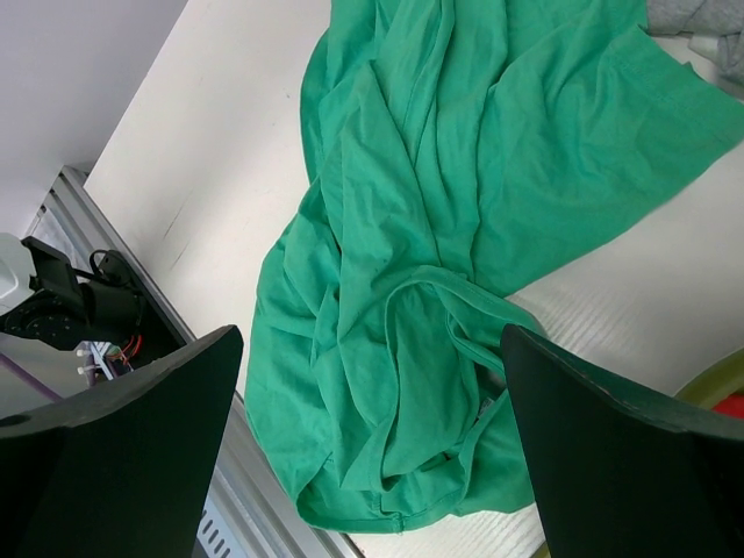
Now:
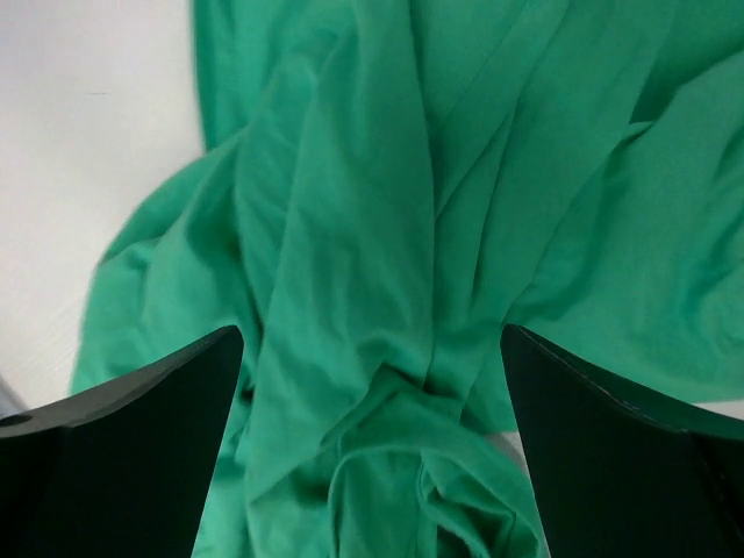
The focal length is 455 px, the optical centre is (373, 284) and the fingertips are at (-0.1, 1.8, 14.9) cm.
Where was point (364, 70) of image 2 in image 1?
[362, 114]
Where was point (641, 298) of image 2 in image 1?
[534, 160]
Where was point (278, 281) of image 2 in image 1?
[344, 221]
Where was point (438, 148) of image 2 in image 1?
[404, 133]
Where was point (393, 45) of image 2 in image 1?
[372, 100]
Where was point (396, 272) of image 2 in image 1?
[392, 186]
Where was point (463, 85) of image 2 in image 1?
[406, 102]
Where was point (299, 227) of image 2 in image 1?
[347, 186]
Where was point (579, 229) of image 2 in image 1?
[487, 141]
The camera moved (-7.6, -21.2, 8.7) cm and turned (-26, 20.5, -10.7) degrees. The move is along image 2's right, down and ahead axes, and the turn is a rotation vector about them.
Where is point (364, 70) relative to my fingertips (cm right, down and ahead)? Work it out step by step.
In image 1: (362, 114)
Lens distortion: small
Corrected for the turn = (362, 114) rotated by (26, -20.5, 10.7) degrees = (225, -244)
Shift in y = -244 - 70 = -314 px
Pixels from centre = -244 - 284 = -528 px
Depth = (focal length * move down - pixels from centre * move ahead) / shift = (455 * (-21.2) - (-528) * 8.7) / (-314) = (-9646 - (-4593.6)) / (-314) = -5052.4 / (-314) = 16.1 cm
Right of the camera = (x - centre x) * depth / focal length = (364 - 373) * 16.1 / 455 = -0.3 cm
Down from the camera = (y - centre y) * depth / focal length = (70 - 284) * 16.1 / 455 = -7.6 cm
Offset = (right, down, depth) - fingertips = (-0.3, -7.6, 16.1) - (-0.1, 1.8, 14.9) = (-0.2, -9.4, 1.2) cm
Is that point where the fingertips would close? no
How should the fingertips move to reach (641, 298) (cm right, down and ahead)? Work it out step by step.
In image 1: (534, 160)
Lens distortion: small
Corrected for the turn = (534, 160) rotated by (26, -20.5, 10.7) degrees = (426, -66)
Shift in y = -66 - 298 = -364 px
Pixels from centre = -66 - 284 = -350 px
Depth = (focal length * move down - pixels from centre * move ahead) / shift = (455 * (-21.2) - (-350) * 8.7) / (-364) = (-9646 - (-3045)) / (-364) = -6601 / (-364) = 18.1 cm
Right of the camera = (x - centre x) * depth / focal length = (641 - 373) * 18.1 / 455 = 10.7 cm
Down from the camera = (y - centre y) * depth / focal length = (298 - 284) * 18.1 / 455 = 0.6 cm
Offset = (right, down, depth) - fingertips = (10.7, 0.6, 18.1) - (-0.1, 1.8, 14.9) = (10.8, -1.2, 3.2) cm
Is that point where the fingertips would close? no
